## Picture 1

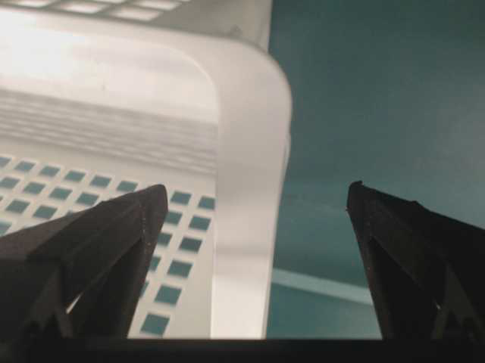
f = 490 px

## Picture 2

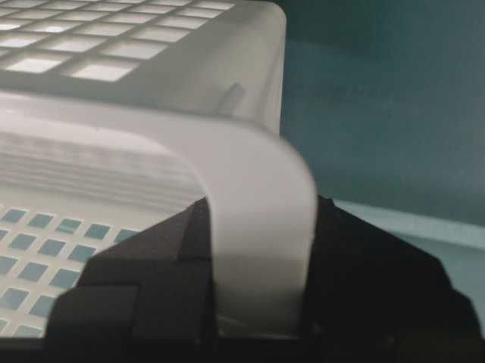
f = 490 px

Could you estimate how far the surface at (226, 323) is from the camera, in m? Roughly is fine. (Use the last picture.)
0.10 meters, roughly.

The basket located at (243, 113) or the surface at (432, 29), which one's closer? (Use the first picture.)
The basket located at (243, 113), by the look of it.

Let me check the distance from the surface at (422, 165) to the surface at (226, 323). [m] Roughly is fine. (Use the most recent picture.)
~0.13 meters

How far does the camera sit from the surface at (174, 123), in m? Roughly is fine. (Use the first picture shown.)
Approximately 0.24 meters.

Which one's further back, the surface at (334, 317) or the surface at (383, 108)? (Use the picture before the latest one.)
The surface at (334, 317) is farther.

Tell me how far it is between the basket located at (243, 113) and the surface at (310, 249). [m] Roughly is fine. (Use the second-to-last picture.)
That's roughly 0.19 meters.

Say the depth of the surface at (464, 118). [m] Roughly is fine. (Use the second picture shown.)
Looks like 0.18 meters.

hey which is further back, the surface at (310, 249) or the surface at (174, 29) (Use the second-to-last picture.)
The surface at (310, 249), by depth.

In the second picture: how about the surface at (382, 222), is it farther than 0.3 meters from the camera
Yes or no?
No

